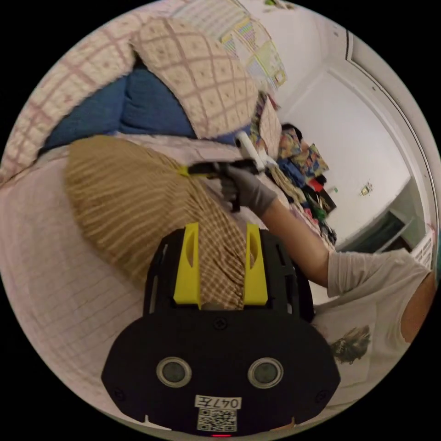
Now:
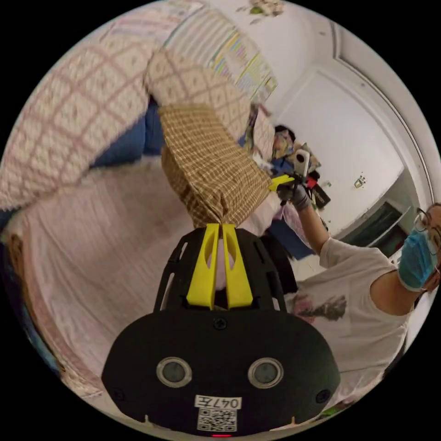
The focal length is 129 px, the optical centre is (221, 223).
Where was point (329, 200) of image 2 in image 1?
[334, 206]
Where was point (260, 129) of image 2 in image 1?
[267, 120]
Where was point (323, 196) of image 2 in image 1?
[329, 202]
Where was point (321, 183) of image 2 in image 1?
[328, 189]
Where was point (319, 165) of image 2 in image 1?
[327, 168]
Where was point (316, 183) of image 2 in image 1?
[322, 187]
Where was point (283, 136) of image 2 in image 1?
[290, 134]
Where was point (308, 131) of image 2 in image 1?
[317, 132]
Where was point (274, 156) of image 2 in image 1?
[280, 156]
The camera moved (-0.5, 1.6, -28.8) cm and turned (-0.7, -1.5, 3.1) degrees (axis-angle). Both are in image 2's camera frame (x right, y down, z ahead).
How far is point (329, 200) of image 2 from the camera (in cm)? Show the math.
In image 1: (334, 206)
Lens distortion: too large to triangulate
Depth ~ 248.0 cm
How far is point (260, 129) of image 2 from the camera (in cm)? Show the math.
In image 1: (267, 120)
Lens distortion: too large to triangulate
Depth ~ 161.7 cm
